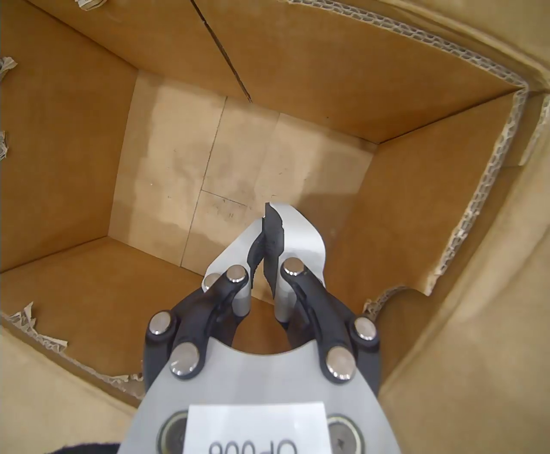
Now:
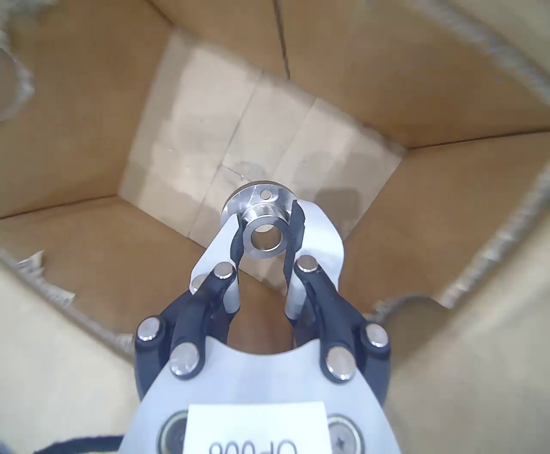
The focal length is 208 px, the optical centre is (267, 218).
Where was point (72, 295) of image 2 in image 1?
[65, 342]
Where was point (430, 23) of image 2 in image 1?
[347, 23]
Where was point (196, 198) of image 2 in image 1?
[183, 226]
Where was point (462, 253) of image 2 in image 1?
[433, 237]
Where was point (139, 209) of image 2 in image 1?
[130, 246]
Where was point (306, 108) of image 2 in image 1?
[272, 124]
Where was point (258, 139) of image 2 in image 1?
[232, 160]
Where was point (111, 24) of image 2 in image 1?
[75, 77]
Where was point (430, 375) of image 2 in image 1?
[427, 371]
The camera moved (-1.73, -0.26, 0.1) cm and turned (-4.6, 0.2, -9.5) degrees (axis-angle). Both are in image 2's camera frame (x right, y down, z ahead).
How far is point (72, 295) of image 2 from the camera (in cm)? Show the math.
In image 1: (65, 342)
Lens distortion: too large to triangulate
Depth: about 14.7 cm
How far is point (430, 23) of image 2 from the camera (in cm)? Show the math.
In image 1: (347, 23)
Lens distortion: too large to triangulate
Depth: about 6.7 cm
